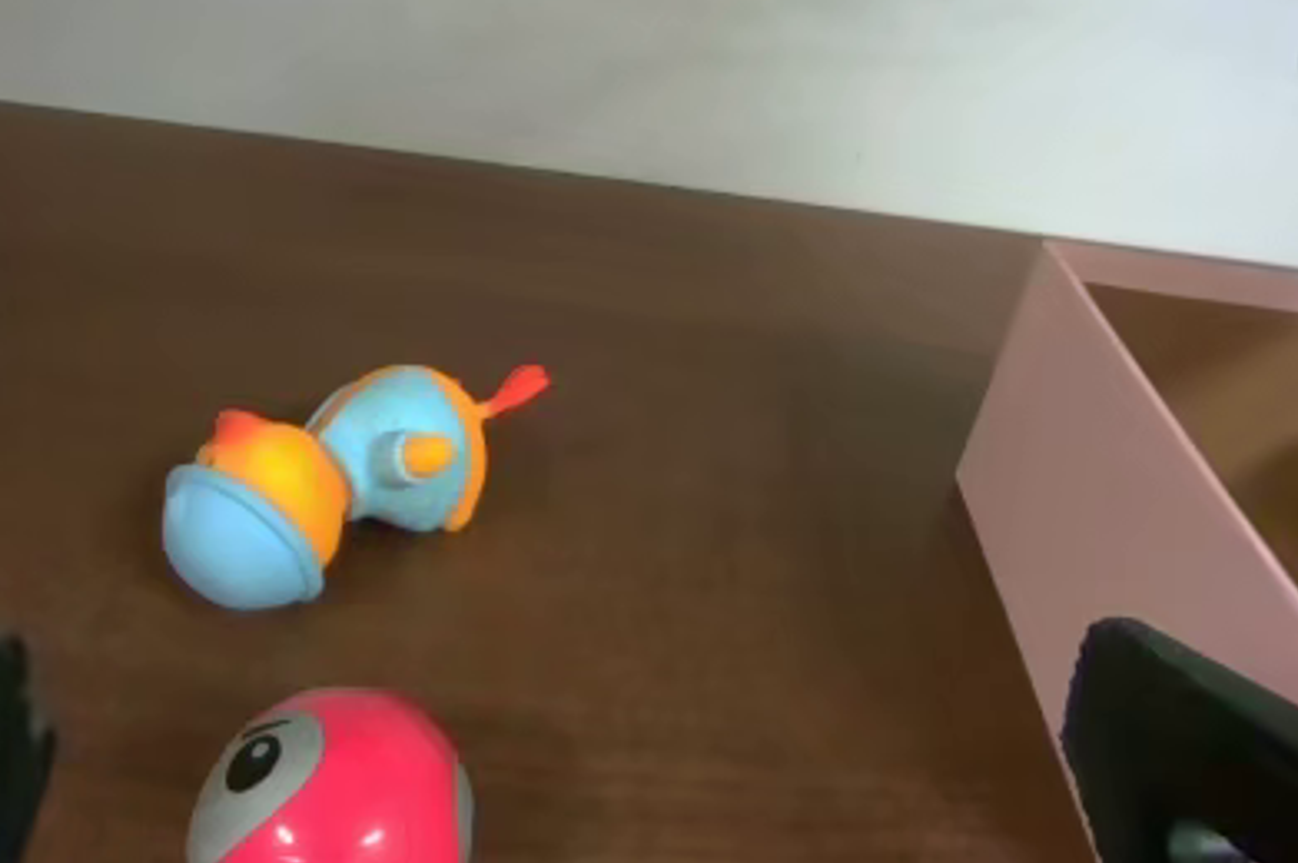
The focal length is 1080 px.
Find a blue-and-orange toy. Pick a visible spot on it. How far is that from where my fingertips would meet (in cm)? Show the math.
Where the fingertips would meet: pixel (555, 683), depth ≈ 9.5 cm
Blue-and-orange toy: pixel (383, 463), depth ≈ 32.9 cm
Ahead = object depth − fingertip depth = 32.9 − 9.5 = 23.4 cm
Right of the fingertips ≈ -5.5 cm
Down from the fingertips ≈ 1.5 cm
Distance = √(ahead² + right² + down²) = √(23.4² + (-5.5)² + 1.5²) = 24.1 cm
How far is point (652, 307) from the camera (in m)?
0.506
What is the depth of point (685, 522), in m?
0.377
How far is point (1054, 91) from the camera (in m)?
0.591
